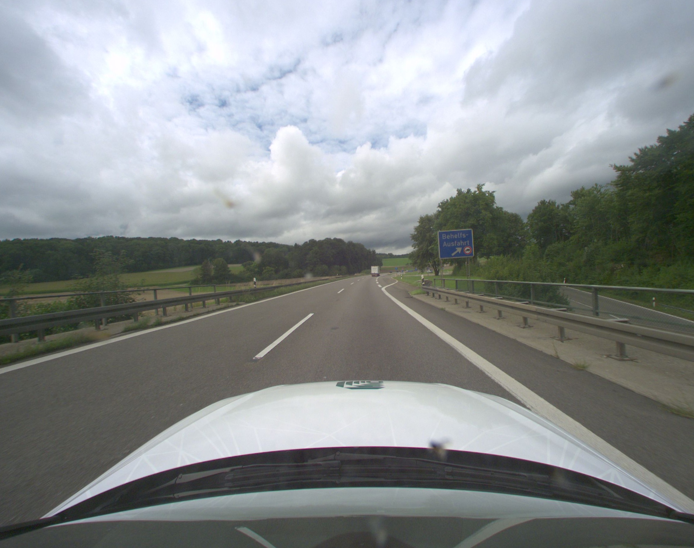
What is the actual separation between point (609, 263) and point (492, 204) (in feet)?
57.0

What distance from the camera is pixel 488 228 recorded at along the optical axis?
134 ft

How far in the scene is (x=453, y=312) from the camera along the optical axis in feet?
34.0

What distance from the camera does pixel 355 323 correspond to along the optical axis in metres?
8.78

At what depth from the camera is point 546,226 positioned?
65924 millimetres

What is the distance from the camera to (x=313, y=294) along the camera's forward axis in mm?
21798

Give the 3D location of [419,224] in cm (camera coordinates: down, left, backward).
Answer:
(-1252, -1876, -7346)

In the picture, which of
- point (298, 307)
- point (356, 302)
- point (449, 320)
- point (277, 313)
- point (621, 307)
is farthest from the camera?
point (621, 307)

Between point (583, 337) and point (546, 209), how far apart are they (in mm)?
74731

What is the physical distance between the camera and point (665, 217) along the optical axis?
31886 mm

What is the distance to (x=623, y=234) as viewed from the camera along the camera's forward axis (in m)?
41.3

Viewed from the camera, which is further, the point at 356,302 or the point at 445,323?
the point at 356,302

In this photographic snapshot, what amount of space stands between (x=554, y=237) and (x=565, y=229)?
3146 mm

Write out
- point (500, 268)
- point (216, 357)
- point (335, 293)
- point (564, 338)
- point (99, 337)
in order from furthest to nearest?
point (335, 293) → point (500, 268) → point (99, 337) → point (564, 338) → point (216, 357)

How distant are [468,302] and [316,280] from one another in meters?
29.2

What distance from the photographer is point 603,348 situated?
4.94 metres

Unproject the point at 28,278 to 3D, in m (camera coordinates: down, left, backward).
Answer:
(0.16, 12.00, -11.26)

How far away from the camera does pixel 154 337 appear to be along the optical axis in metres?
7.21

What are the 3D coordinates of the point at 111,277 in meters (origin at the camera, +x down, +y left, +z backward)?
(0.16, 10.40, -13.13)

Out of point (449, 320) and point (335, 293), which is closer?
point (449, 320)

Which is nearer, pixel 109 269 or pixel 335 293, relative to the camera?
pixel 109 269

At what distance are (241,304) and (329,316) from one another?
6.69m

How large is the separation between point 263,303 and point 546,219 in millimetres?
71965
